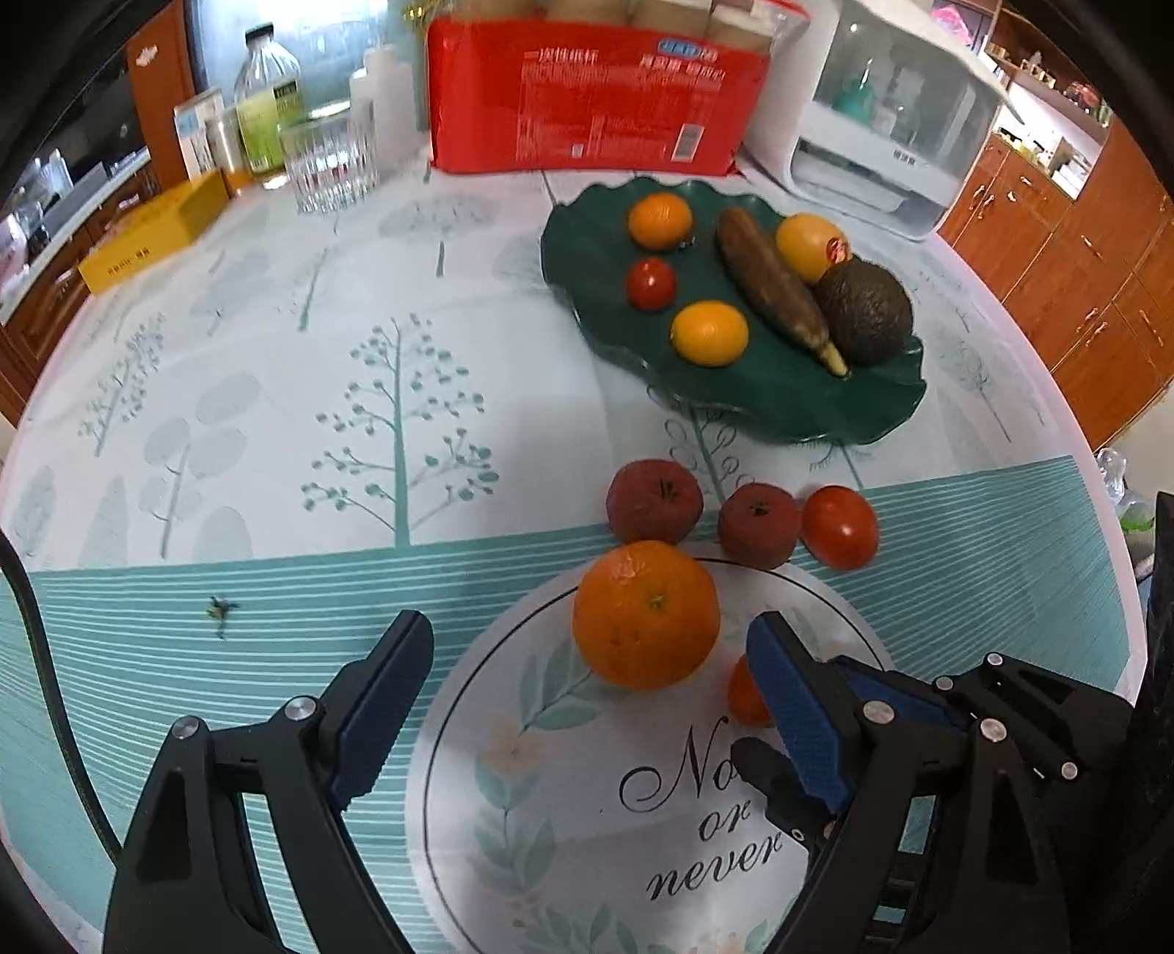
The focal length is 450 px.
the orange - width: 4.4 centimeters.
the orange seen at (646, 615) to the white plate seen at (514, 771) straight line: 7.0 centimeters.
